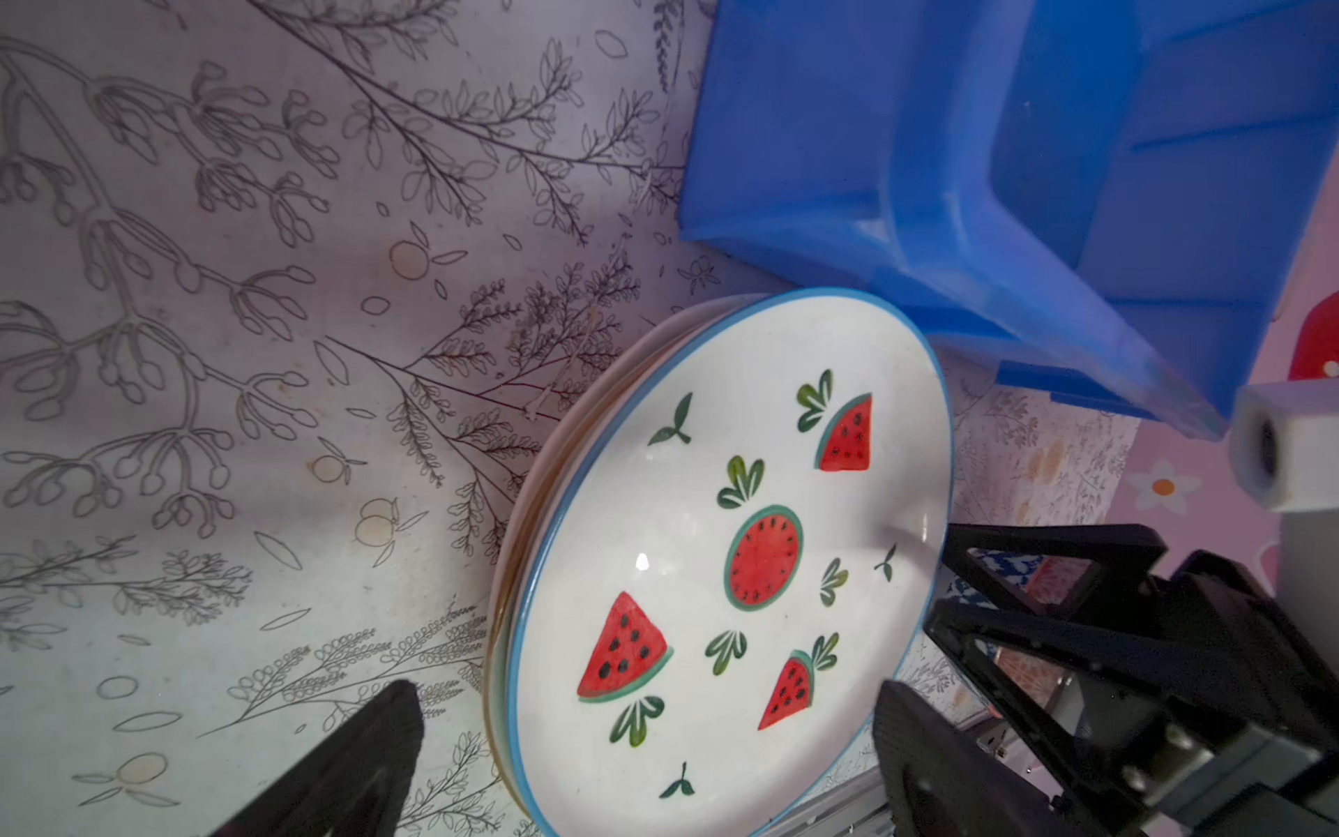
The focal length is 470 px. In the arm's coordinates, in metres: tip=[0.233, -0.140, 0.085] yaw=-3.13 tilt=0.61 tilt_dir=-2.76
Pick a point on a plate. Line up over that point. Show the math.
Plate: pixel (736, 556)
Spot straight below the gripper: (560, 600)
Gap right in the image: about 0.069 m
Gap up in the image: about -0.009 m (as if seen from straight overhead; perspective puts the point's pixel above the landing spot)
Image right, in the arm's axes = (cos(yaw), sin(yaw)) = (cos(-3.13), sin(-3.13)) = (-1.000, -0.012)
Image up, in the arm's axes = (-sin(yaw), cos(yaw)) = (0.012, -1.000)
Move = gap right * image right + gap up * image up = 0.069 * (-1.000, -0.012) + (-0.009) * (0.012, -1.000) = (-0.069, 0.008) m
New position = tip + move = (0.233, -0.140) + (-0.069, 0.008) = (0.164, -0.132) m
Length of the move = sqrt((-0.069)^2 + 0.008^2) = 0.069 m
Already lined up (within 0.02 m)? 0.069 >= 0.02, so no
